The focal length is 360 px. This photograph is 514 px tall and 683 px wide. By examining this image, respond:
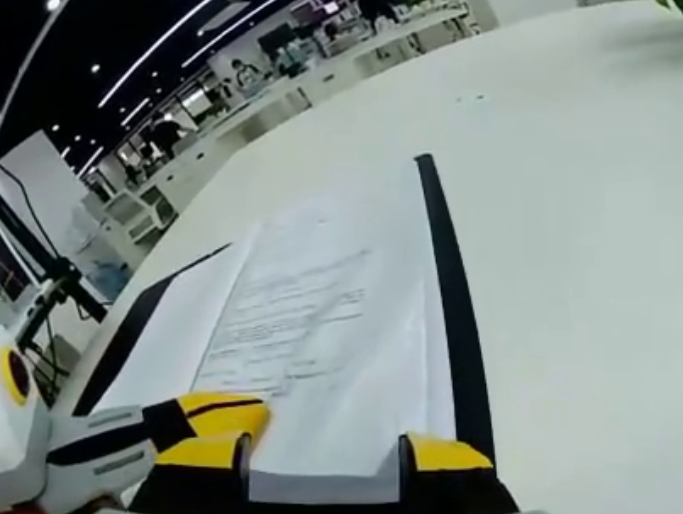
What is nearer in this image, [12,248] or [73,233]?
[12,248]

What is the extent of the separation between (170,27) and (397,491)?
5.880 meters

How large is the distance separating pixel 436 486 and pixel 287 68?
19.188 feet

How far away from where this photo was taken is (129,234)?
295.2 cm

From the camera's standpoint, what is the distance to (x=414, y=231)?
24.9cm

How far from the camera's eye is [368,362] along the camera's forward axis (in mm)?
174

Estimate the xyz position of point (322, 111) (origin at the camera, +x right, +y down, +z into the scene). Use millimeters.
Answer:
(-43, -375, 865)

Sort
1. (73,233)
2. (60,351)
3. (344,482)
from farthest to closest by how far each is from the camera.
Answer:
(73,233) → (60,351) → (344,482)

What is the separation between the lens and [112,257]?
3.304m

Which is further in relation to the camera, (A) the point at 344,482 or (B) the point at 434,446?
(A) the point at 344,482

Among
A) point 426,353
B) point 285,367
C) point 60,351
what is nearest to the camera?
point 426,353

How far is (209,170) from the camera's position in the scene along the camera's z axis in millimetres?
2470

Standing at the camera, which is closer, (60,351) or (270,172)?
(270,172)

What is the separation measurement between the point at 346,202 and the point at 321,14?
5014 mm

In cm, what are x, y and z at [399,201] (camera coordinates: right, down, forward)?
(4.8, -4.7, 29.4)

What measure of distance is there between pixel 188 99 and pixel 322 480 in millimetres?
6282

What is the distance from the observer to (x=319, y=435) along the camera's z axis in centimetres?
15.2

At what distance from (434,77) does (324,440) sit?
25.34 inches

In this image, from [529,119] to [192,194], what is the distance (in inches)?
104.67

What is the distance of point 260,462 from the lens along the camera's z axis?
0.508ft

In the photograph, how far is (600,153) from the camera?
21.4 centimetres

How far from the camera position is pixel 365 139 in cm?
49.1

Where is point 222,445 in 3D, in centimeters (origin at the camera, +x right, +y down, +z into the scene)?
(-3.3, 5.3, 8.7)
